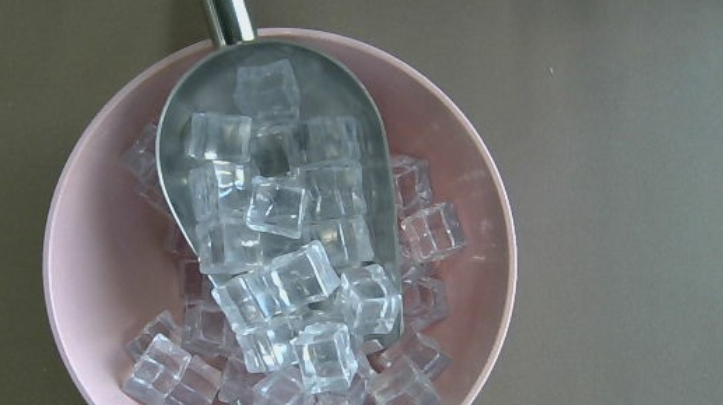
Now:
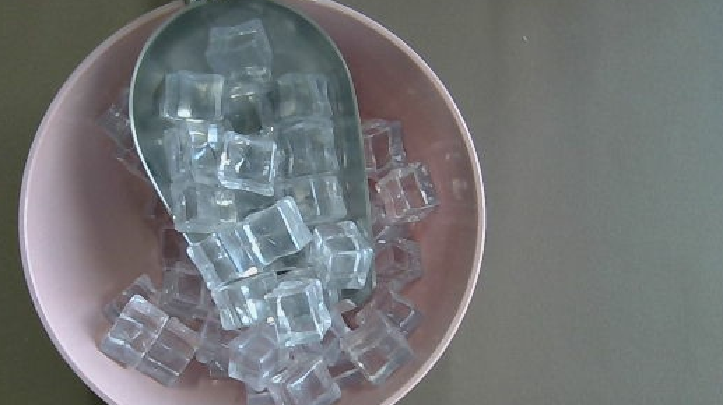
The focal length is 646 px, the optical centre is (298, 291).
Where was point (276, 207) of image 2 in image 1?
[304, 253]
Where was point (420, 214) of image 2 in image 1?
[446, 254]
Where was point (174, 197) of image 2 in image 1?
[199, 238]
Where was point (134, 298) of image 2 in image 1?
[157, 337]
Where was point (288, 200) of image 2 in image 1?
[316, 245]
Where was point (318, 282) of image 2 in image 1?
[345, 327]
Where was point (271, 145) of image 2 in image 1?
[300, 190]
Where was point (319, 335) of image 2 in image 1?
[346, 381]
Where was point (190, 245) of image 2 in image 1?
[215, 287]
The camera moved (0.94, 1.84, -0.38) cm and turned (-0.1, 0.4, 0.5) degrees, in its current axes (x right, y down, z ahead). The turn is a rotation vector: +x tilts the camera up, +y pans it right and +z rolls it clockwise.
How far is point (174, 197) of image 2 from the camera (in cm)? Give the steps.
Match in image 1: (199, 238)
Lens distortion: small
With the camera's turn undone = (199, 238) rotated by (0.1, -0.4, -0.5) degrees = (194, 238)
Shift in y = 238 - 197 = 41 px
Pixels from centre = 238 - 291 = -53 px
Depth = (focal length · move down - pixels from centre · move ahead) / shift = (646 · 1.84 - (-53) · (-0.38)) / 41 = (1188.64 - 20.14) / 41 = 1168.5 / 41 = 28.5 cm
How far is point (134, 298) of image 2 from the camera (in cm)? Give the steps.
Match in image 1: (157, 337)
Lens distortion: small
With the camera's turn undone = (157, 337) rotated by (0.1, -0.4, -0.5) degrees = (153, 337)
Shift in y = 337 - 298 = 39 px
Pixels from centre = 337 - 291 = 46 px
Depth = (focal length · move down - pixels from centre · move ahead) / shift = (646 · 1.84 - 46 · (-0.38)) / 39 = (1188.64 - (-17.48)) / 39 = 1206.12 / 39 = 30.9 cm
